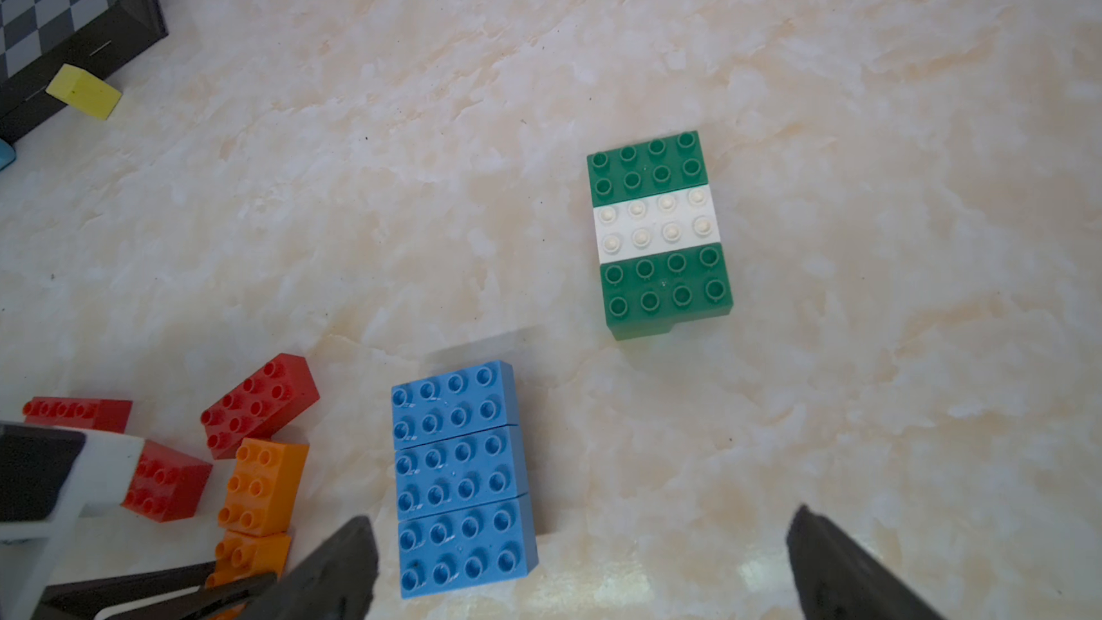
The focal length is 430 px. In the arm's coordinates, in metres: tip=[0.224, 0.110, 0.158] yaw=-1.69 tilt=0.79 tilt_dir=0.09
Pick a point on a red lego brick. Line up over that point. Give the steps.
Red lego brick: pixel (277, 393)
Where the gripper would land: (646, 493)
Error right in the image ≈ -0.230 m
Error up in the image ≈ 0.051 m
Image right, in the arm's axes = (cos(yaw), sin(yaw)) = (cos(-1.69), sin(-1.69)) = (-0.119, -0.993)
Image up, in the arm's axes = (-sin(yaw), cos(yaw)) = (0.993, -0.119)
Move = error right · image right + error up · image up = -0.230 · (-0.119, -0.993) + 0.051 · (0.993, -0.119) = (0.078, 0.222) m
New position = tip + move = (0.224, 0.110) + (0.078, 0.222) = (0.302, 0.332) m
Distance to move = √(0.078² + 0.222²) = 0.235 m
Lined up already (within 0.02 m)? 0.235 ≥ 0.02, so no
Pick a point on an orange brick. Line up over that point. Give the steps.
Orange brick: pixel (264, 481)
Where the gripper would land: (646, 493)
Error right in the image ≈ -0.227 m
Error up in the image ≈ 0.001 m
Image right, in the arm's axes = (cos(yaw), sin(yaw)) = (cos(-1.69), sin(-1.69)) = (-0.119, -0.993)
Image up, in the arm's axes = (-sin(yaw), cos(yaw)) = (0.993, -0.119)
Move = error right · image right + error up · image up = -0.227 · (-0.119, -0.993) + 0.001 · (0.993, -0.119) = (0.028, 0.225) m
New position = tip + move = (0.224, 0.110) + (0.028, 0.225) = (0.252, 0.335) m
Distance to move = √(0.028² + 0.225²) = 0.227 m
Lined up already (within 0.02 m)? 0.227 ≥ 0.02, so no
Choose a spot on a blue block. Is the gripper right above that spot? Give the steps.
Blue block: pixel (474, 546)
Where the gripper would land: (646, 493)
Error right in the image ≈ -0.079 m
Error up in the image ≈ -0.022 m
Image right, in the arm's axes = (cos(yaw), sin(yaw)) = (cos(-1.69), sin(-1.69)) = (-0.119, -0.993)
Image up, in the arm's axes = (-sin(yaw), cos(yaw)) = (0.993, -0.119)
Move = error right · image right + error up · image up = -0.079 · (-0.119, -0.993) + (-0.022) · (0.993, -0.119) = (-0.012, 0.081) m
New position = tip + move = (0.224, 0.110) + (-0.012, 0.081) = (0.212, 0.191) m
Distance to move = √((-0.012)² + 0.081²) = 0.082 m
Lined up (within 0.02 m)? 0.082 ≥ 0.02, so no
